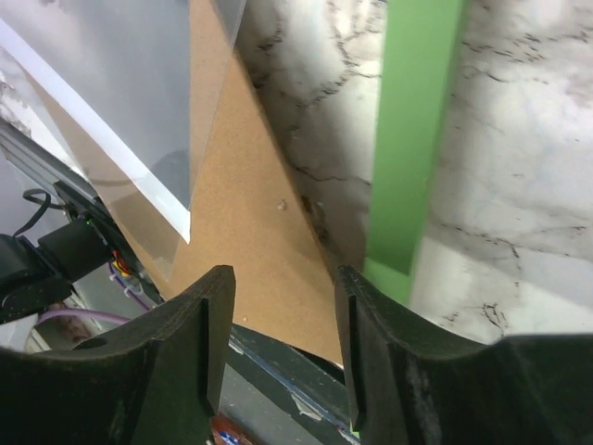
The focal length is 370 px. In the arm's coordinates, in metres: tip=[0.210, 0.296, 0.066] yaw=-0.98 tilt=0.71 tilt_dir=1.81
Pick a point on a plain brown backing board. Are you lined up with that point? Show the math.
Plain brown backing board: pixel (250, 222)
Where the gripper would land if lowered straight down: (349, 217)
Error right in the image ≈ -0.054 m
Error up in the image ≈ -0.018 m
Image right, in the arm's axes = (cos(yaw), sin(yaw)) = (cos(-0.98), sin(-0.98)) = (0.557, -0.830)
Image up, in the arm's axes = (-sin(yaw), cos(yaw)) = (0.830, 0.557)
Move = error right × image right + error up × image up = -0.054 × (0.557, -0.830) + (-0.018) × (0.830, 0.557) = (-0.045, 0.035) m
Goal = tip + move = (0.210, 0.296) + (-0.045, 0.035) = (0.165, 0.331) m
Length of the move = √((-0.045)² + 0.035²) = 0.057 m
Lined up (within 0.02 m)? 0.057 ≥ 0.02, so no
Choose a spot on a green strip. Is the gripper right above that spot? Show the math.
Green strip: pixel (424, 28)
Where the gripper would land if lowered straight down: (349, 217)
Error right in the image ≈ 0.030 m
Error up in the image ≈ 0.090 m
Image right, in the arm's axes = (cos(yaw), sin(yaw)) = (cos(-0.98), sin(-0.98)) = (0.557, -0.830)
Image up, in the arm's axes = (-sin(yaw), cos(yaw)) = (0.830, 0.557)
Move = error right × image right + error up × image up = 0.030 × (0.557, -0.830) + 0.090 × (0.830, 0.557) = (0.091, 0.025) m
Goal = tip + move = (0.210, 0.296) + (0.091, 0.025) = (0.301, 0.321) m
Length of the move = √(0.091² + 0.025²) = 0.094 m
Lined up (within 0.02 m)? 0.094 ≥ 0.02, so no
